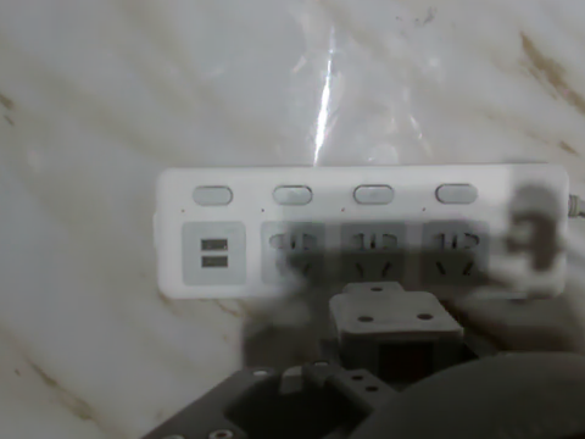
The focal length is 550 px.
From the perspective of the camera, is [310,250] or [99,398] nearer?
[310,250]

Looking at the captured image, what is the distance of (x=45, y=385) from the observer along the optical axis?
13.08 inches

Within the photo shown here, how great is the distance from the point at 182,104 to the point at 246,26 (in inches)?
2.23

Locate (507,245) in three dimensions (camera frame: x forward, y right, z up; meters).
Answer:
(0.281, 0.110, -0.013)

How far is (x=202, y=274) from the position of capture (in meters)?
0.288

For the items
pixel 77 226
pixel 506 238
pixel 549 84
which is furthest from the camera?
pixel 77 226

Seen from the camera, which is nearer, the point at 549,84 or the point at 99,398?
the point at 549,84

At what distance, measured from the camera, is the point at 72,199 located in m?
0.323

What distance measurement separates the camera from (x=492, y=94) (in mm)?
305

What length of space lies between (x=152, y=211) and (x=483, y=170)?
183 millimetres

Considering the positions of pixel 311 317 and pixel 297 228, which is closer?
pixel 297 228

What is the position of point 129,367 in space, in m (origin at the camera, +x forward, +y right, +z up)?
(0.328, -0.096, -0.088)

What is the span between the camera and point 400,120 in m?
0.309

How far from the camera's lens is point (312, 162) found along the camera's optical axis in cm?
31.3

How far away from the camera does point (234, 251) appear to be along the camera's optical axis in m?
0.286

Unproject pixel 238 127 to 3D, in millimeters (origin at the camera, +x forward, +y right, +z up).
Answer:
(314, -31, 52)

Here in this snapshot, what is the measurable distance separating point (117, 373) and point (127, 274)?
6.0cm

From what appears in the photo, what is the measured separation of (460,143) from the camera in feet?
1.011

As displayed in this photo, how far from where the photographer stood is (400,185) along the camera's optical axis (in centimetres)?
28.0

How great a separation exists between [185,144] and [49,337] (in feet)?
0.461

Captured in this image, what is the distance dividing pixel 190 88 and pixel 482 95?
163 mm

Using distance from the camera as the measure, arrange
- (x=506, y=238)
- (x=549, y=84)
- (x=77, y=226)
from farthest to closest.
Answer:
(x=77, y=226) > (x=549, y=84) > (x=506, y=238)

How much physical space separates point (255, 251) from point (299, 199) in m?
0.036
